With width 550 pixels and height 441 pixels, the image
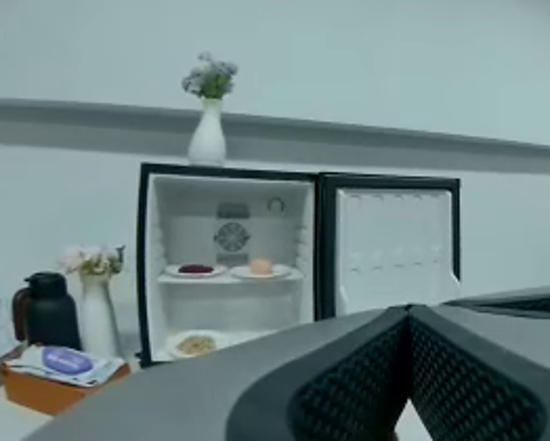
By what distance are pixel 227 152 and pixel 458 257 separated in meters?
0.928

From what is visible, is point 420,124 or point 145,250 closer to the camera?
point 145,250

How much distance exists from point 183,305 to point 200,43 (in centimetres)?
92.2

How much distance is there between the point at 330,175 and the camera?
740mm

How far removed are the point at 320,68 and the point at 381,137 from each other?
40.5 cm

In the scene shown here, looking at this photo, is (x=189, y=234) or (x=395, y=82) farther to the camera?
(x=395, y=82)

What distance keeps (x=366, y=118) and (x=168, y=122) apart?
2.641 feet

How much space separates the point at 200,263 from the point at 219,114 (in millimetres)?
425

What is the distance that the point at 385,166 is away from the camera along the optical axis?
131.6 cm

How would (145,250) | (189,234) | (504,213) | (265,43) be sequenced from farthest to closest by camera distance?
(504,213)
(265,43)
(189,234)
(145,250)

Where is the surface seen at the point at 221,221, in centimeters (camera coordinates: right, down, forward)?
(-15.4, 0.4, 97.4)

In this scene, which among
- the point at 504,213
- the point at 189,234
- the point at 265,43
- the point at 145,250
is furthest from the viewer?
the point at 504,213

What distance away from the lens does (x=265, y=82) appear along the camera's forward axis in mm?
1181

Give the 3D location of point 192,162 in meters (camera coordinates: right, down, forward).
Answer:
(-0.228, -0.150, 0.898)

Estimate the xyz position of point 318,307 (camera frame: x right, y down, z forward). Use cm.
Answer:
(9.6, 21.2, 78.1)

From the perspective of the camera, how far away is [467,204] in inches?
53.22

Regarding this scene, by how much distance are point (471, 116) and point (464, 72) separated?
23.3cm

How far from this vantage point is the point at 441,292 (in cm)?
79.8

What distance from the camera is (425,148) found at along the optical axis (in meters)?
1.321

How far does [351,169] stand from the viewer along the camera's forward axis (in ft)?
4.298

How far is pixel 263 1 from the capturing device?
1157mm

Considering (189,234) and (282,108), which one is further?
(282,108)

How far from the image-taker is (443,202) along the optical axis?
785 millimetres
